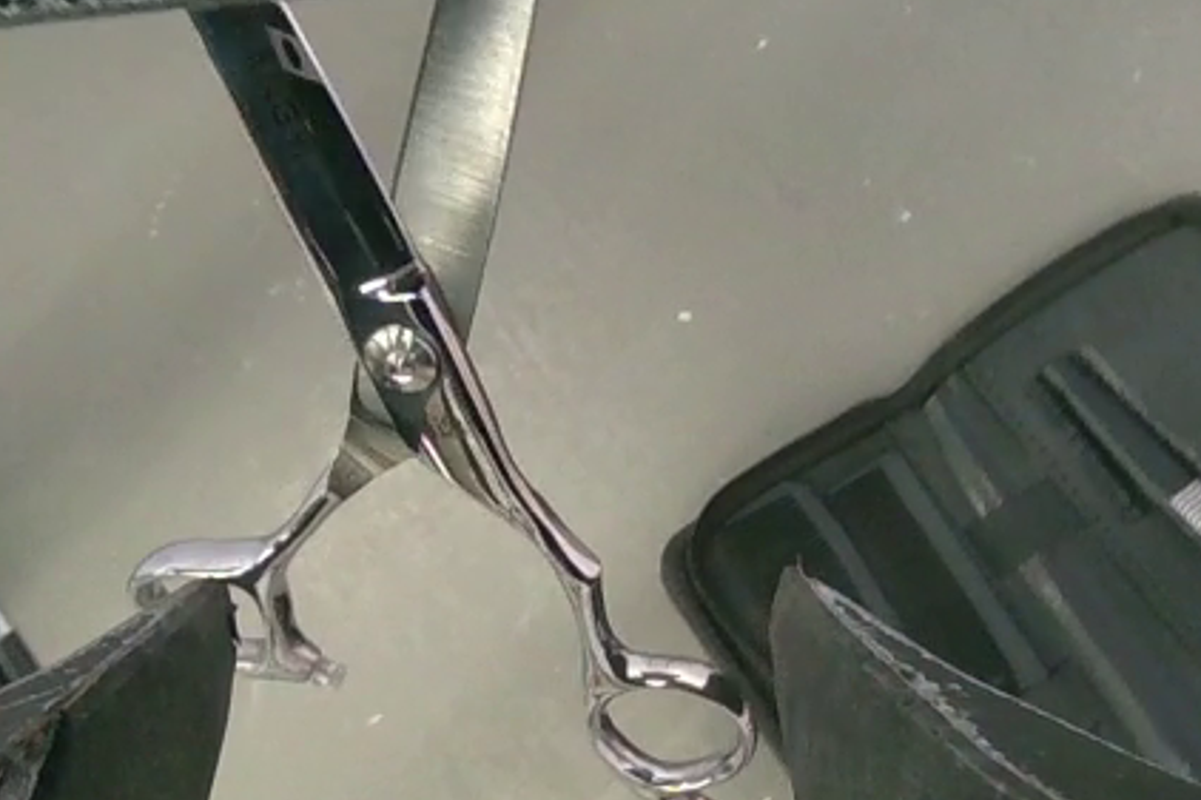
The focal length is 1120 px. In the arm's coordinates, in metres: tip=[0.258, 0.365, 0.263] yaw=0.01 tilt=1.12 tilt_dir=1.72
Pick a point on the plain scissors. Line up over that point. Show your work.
Plain scissors: at (434, 417)
Where the gripper would land: (706, 670)
Error right in the picture ≈ 0.003 m
Error up in the picture ≈ 0.016 m
Picture right, in the arm's axes = (cos(yaw), sin(yaw)) = (cos(0.01), sin(0.01)) = (1.000, 0.010)
Picture up, in the arm's axes = (-sin(yaw), cos(yaw)) = (-0.010, 1.000)
Move = error right · picture right + error up · picture up = 0.003 · (1.000, 0.010) + 0.016 · (-0.010, 1.000) = (0.003, 0.016) m
New position = tip + move = (0.258, 0.365) + (0.003, 0.016) = (0.261, 0.381) m
Length of the move = √(0.003² + 0.016²) = 0.016 m
Lined up before moving (within 0.02 m)? 0.016 < 0.02, so yes
